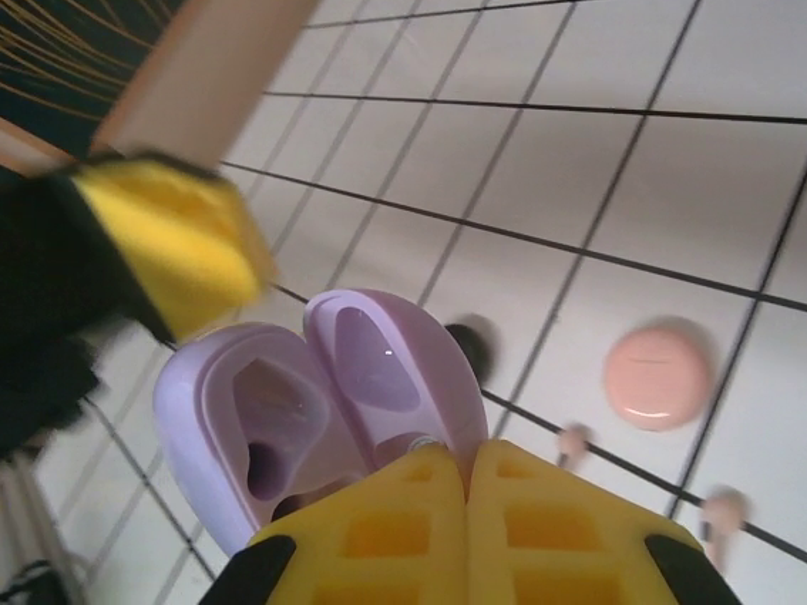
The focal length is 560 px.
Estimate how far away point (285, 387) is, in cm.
8.9
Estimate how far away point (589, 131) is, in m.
0.371
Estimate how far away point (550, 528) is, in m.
0.071
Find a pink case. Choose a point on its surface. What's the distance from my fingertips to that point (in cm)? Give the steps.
Where the fingertips would meet: at (467, 476), depth ≈ 9.3 cm
Pink case: at (273, 419), depth ≈ 8.9 cm
Forward = object depth - fingertip depth = 8.9 - 9.3 = -0.4 cm
Right of the fingertips ≈ -3.1 cm
Down from the fingertips ≈ -1.1 cm
Straight-line distance = √(forward² + right² + down²) = √((-0.4)² + (-3.1)² + (-1.1)²) = 3.3 cm
